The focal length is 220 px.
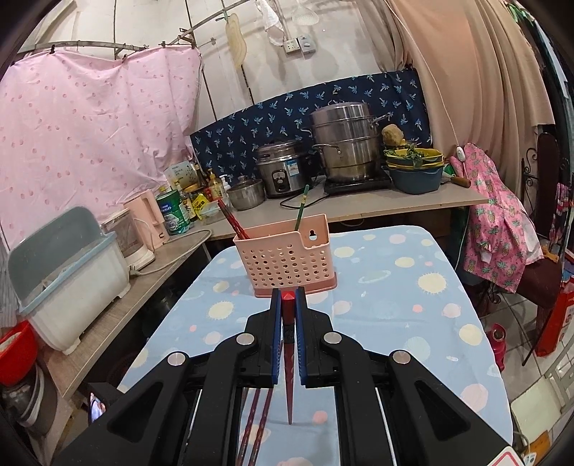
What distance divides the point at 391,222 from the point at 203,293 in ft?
2.017

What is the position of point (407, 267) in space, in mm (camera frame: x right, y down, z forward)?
(262, 58, 439)

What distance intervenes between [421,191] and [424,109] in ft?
1.751

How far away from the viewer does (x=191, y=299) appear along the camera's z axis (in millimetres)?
529

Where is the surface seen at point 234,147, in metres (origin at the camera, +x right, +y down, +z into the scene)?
(-0.332, -0.574, 1.259)

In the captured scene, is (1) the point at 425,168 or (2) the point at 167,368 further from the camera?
(1) the point at 425,168

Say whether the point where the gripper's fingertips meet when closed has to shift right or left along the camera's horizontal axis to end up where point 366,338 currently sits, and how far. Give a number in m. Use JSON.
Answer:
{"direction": "right", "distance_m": 0.124}

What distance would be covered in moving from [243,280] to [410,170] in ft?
2.089

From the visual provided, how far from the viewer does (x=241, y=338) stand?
0.241ft

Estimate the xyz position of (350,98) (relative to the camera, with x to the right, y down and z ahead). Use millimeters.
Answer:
(328, -753, 966)

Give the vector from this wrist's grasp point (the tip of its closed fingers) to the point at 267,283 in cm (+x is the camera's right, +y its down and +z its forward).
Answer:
(-4.6, 5.4, 33.6)

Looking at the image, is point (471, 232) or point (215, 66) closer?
point (471, 232)

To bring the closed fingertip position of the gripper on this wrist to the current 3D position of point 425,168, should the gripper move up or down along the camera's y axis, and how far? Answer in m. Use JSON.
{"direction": "up", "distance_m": 0.282}

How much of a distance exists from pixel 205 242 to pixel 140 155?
0.619m

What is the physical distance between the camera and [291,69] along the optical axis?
40.69 inches

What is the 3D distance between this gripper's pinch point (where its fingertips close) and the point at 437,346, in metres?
0.289

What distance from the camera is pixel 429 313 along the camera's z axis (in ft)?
1.039

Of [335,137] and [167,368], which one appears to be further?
[335,137]

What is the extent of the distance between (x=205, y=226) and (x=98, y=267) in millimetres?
589

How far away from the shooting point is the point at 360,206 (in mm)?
736

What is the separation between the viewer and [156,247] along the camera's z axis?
0.824 metres

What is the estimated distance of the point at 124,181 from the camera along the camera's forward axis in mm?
802

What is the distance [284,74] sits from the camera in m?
1.058

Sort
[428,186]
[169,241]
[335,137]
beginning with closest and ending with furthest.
[428,186], [335,137], [169,241]

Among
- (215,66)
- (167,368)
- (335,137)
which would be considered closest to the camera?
(167,368)

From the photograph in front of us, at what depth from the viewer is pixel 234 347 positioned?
0.068m

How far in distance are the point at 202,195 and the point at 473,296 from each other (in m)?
1.468
